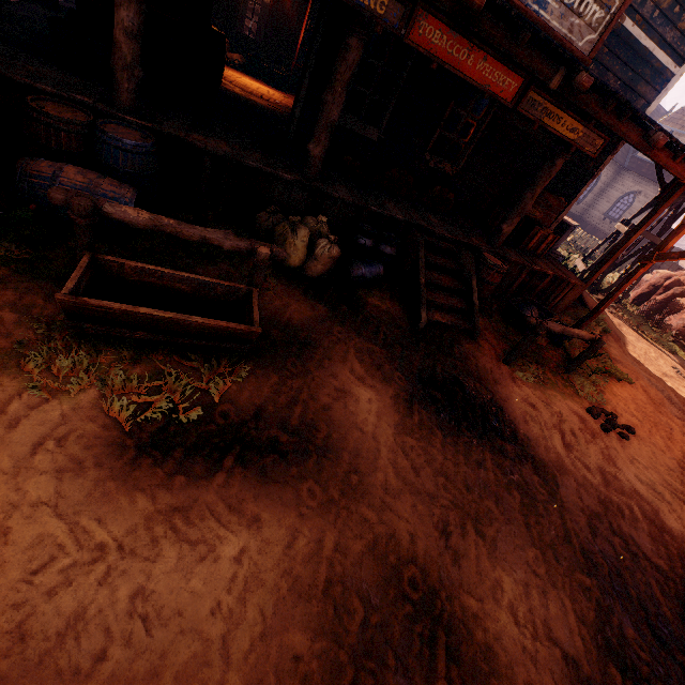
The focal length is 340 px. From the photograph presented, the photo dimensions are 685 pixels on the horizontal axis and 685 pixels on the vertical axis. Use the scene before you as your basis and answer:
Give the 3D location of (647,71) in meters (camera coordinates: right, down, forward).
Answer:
(6.15, -5.48, 6.92)

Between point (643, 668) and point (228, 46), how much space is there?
50.5 feet

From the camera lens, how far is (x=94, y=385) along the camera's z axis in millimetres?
2670

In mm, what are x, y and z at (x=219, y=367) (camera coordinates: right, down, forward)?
(-1182, 243, 3305)

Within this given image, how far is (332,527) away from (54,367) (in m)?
2.44

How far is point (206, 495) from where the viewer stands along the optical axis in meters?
2.43

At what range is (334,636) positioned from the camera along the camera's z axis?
215 cm

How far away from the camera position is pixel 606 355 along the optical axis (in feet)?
26.1

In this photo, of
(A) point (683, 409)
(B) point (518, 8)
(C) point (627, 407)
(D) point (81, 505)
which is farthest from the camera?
(A) point (683, 409)

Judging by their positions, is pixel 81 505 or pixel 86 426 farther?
pixel 86 426

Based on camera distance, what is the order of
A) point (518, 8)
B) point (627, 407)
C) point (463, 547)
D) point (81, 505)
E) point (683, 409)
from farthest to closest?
point (683, 409), point (627, 407), point (518, 8), point (463, 547), point (81, 505)

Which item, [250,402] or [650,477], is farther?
[650,477]

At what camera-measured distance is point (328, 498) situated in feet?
9.14

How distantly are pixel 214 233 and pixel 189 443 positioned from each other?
195 centimetres

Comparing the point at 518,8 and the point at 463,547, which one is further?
the point at 518,8

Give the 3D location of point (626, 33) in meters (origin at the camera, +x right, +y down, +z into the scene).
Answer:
(5.30, -5.76, 6.39)

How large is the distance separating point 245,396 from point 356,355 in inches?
62.8

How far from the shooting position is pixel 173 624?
6.21ft

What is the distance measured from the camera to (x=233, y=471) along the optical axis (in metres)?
2.63

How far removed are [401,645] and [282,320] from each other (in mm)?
3200

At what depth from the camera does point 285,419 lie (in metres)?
3.19

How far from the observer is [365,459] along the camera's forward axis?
10.5 feet

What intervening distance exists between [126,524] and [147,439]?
23.8 inches
